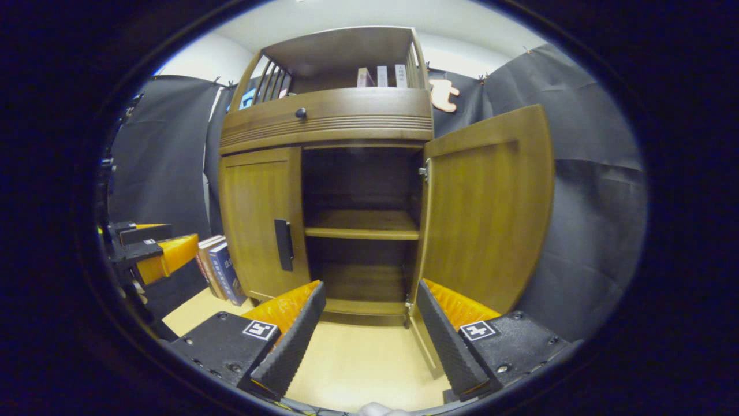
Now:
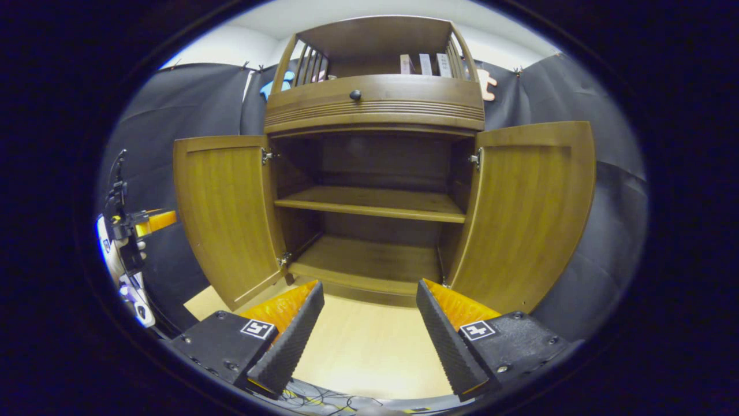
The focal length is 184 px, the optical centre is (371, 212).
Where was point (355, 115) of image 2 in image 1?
[301, 134]
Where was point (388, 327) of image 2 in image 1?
[355, 348]
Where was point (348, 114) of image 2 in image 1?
[295, 133]
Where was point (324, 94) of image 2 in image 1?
[276, 113]
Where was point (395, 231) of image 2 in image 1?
[356, 251]
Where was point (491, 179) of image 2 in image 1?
[439, 191]
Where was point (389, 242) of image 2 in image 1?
[351, 262]
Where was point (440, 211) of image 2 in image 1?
[393, 229]
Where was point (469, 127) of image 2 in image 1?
[417, 138]
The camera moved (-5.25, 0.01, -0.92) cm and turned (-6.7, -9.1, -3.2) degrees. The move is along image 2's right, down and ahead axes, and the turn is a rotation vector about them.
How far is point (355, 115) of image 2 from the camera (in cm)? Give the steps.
In image 1: (301, 134)
Lens distortion: too large to triangulate
Estimated depth: about 36.7 cm
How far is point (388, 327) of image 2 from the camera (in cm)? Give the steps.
In image 1: (355, 348)
Lens distortion: too large to triangulate
Estimated depth: about 45.9 cm
